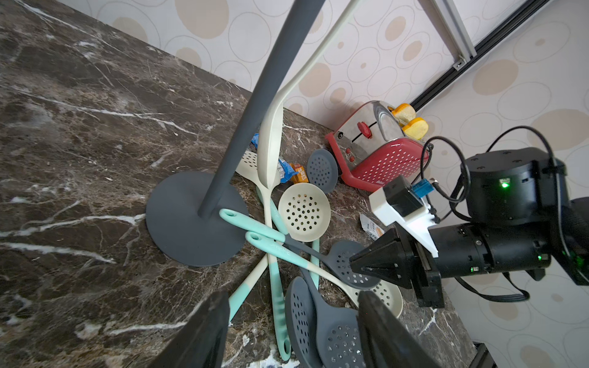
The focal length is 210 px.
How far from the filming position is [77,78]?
0.293m

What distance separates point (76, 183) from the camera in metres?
0.229

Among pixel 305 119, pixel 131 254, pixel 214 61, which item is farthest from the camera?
pixel 305 119

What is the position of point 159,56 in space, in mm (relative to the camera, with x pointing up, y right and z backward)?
(242, -270, -418)

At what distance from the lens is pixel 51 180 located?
0.218 m

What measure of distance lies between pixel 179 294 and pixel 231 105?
37.5 centimetres

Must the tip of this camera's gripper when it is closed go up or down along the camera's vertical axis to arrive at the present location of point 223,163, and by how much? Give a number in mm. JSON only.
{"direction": "up", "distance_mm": 71}

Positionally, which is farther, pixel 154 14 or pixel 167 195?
pixel 154 14

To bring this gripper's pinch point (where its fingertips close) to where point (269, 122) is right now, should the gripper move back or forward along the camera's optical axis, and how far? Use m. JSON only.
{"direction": "forward", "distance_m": 0.104}

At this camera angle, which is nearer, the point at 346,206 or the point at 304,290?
the point at 304,290

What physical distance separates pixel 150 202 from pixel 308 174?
32.0 centimetres

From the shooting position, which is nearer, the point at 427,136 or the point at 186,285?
the point at 186,285

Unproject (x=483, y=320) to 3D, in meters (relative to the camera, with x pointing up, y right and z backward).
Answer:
(-0.378, 0.565, -0.606)

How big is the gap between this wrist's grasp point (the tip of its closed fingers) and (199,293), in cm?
19.9

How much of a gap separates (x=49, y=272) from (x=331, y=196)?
1.538 ft

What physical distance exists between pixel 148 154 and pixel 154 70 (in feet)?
0.631

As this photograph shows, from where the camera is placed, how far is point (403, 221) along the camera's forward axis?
229mm

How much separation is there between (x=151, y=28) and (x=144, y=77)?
14.9 cm

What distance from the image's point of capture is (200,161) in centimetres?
34.5

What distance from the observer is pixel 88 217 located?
220 millimetres

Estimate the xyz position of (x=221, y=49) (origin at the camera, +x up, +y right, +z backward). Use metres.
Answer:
(0.306, -0.172, -0.505)

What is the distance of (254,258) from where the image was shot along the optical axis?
0.311 meters

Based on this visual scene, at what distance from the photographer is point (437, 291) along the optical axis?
0.230 metres

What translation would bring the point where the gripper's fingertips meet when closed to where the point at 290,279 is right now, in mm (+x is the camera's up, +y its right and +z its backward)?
(-93, -3, -234)

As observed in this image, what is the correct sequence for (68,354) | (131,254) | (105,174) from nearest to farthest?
(68,354) → (131,254) → (105,174)

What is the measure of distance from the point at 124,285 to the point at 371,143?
538 mm

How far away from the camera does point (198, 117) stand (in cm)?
39.5
